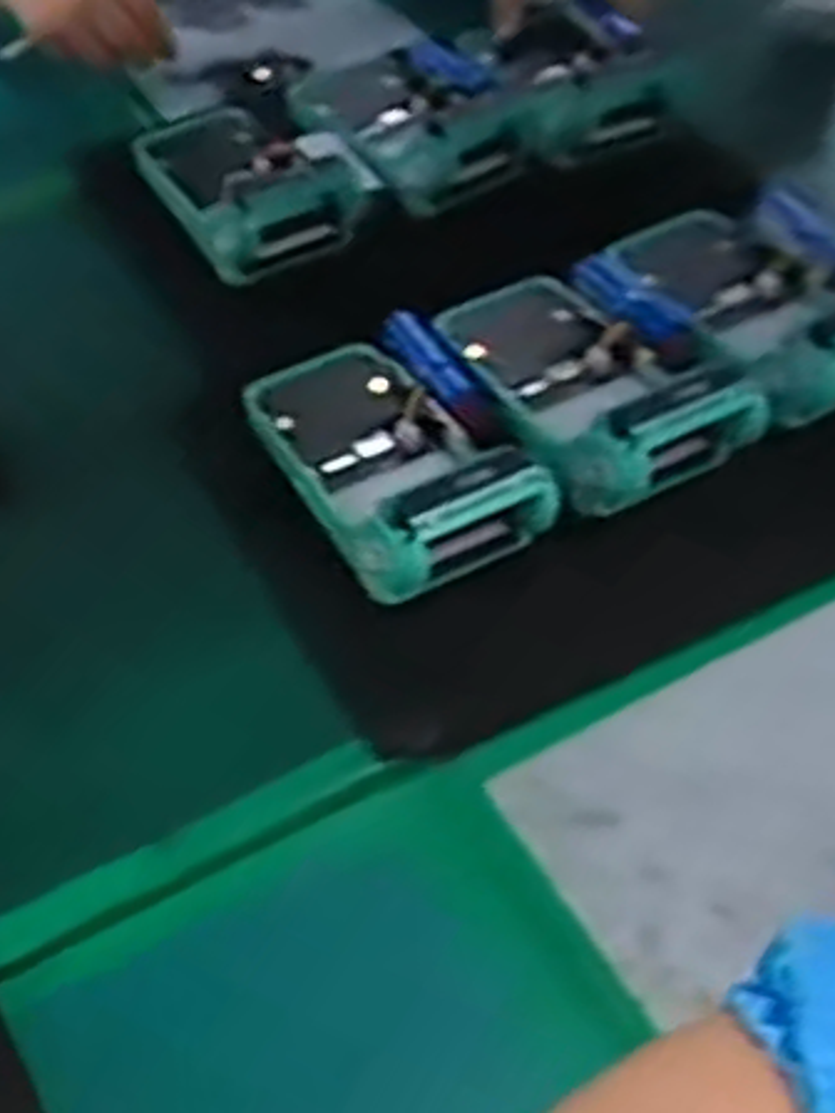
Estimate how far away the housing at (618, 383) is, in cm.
66.7
